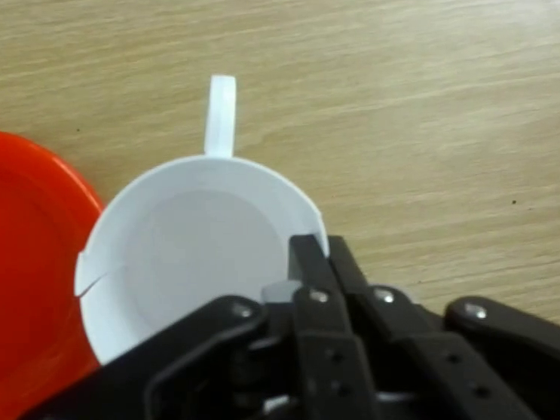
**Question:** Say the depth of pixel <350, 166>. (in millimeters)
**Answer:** 274 millimeters or so.

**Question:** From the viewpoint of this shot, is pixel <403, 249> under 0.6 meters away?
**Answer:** Yes.

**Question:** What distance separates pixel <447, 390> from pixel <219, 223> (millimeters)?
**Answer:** I get 104 millimeters.

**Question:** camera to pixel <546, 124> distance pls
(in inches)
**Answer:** It's about 11.5 inches away.

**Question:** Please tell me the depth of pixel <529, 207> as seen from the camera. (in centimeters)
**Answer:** Depth: 29.0 centimeters.

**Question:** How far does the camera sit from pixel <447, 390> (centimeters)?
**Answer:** It's about 9.2 centimeters away.

